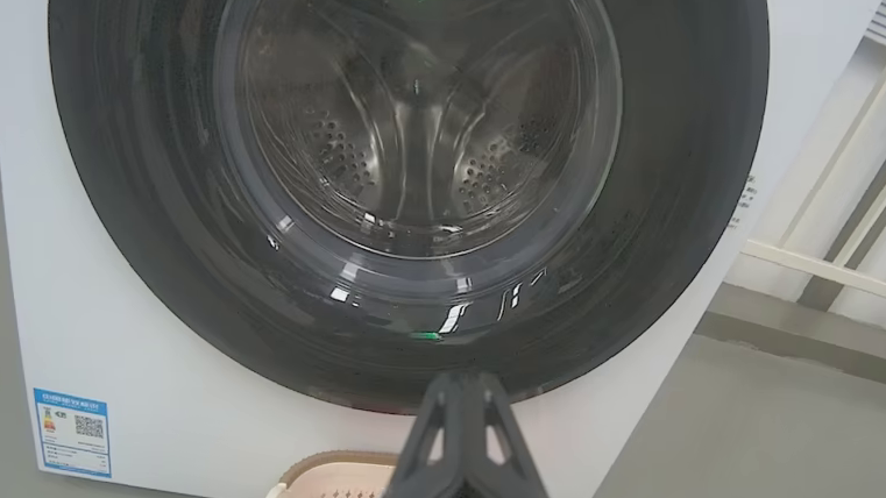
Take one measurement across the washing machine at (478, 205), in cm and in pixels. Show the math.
Actual size ≈ 60.4 cm
Edge pixels: (5, 205), (760, 205)
Apparent size = 760 - 5 = 755 px
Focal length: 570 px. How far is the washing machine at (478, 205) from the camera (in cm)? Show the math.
Depth = focal length · actual size / apparent size = 570 · 60.4 / 755 = 45.6 cm
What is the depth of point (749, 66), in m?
0.371
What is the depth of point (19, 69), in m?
0.387
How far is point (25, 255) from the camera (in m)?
0.455
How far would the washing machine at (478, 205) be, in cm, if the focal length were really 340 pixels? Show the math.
Depth = focal length · actual size / apparent size = 340 · 60.4 / 755 = 27.2 cm
